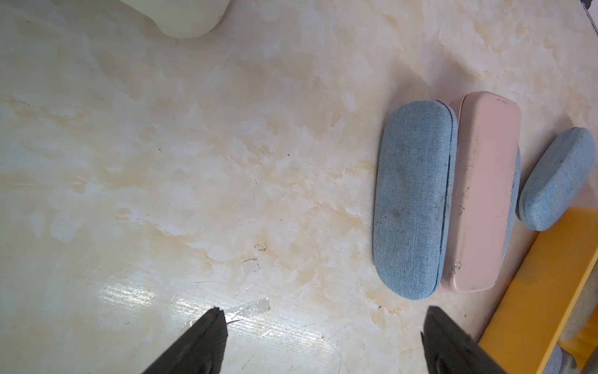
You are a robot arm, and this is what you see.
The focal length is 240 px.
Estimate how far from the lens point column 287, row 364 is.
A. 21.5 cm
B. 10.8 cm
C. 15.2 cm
A
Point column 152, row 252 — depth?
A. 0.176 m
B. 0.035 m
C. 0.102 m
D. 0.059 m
A
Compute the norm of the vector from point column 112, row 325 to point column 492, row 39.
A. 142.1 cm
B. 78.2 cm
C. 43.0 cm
C
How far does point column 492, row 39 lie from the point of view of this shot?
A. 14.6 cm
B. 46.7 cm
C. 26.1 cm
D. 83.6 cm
C
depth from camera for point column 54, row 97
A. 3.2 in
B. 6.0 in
B
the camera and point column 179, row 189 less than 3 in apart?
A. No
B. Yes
A
